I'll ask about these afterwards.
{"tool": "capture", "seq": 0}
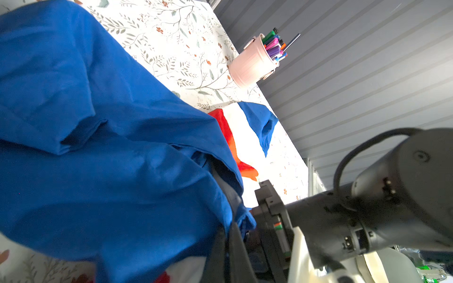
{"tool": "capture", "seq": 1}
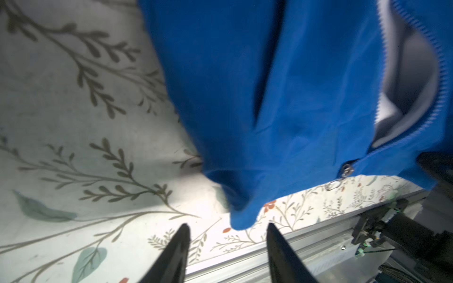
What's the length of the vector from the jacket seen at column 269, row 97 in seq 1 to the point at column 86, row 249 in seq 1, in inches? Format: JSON {"value_in": 5.5}
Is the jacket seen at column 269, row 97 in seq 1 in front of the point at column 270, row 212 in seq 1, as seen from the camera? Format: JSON {"value": true}
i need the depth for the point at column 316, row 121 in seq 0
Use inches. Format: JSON {"value_in": 25.3}
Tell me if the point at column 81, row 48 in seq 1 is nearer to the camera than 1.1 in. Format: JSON {"value": false}
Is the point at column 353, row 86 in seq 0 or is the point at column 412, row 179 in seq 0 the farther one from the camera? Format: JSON {"value": "point at column 353, row 86 in seq 0"}
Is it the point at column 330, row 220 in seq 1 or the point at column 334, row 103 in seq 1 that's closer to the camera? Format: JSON {"value": "point at column 334, row 103 in seq 1"}
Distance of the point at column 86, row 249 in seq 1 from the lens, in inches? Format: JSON {"value_in": 3.9}
